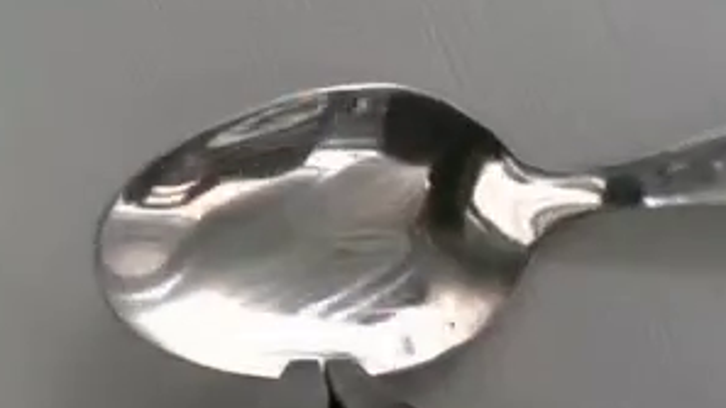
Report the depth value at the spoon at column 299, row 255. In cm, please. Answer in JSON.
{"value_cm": 12}
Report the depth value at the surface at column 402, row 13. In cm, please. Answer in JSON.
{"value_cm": 13}
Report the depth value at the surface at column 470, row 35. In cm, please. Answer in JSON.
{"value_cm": 13}
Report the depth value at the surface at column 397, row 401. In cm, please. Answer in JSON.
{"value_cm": 9}
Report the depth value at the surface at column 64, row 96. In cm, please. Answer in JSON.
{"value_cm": 13}
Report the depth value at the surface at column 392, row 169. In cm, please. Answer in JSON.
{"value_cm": 12}
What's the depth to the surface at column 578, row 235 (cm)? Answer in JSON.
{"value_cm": 12}
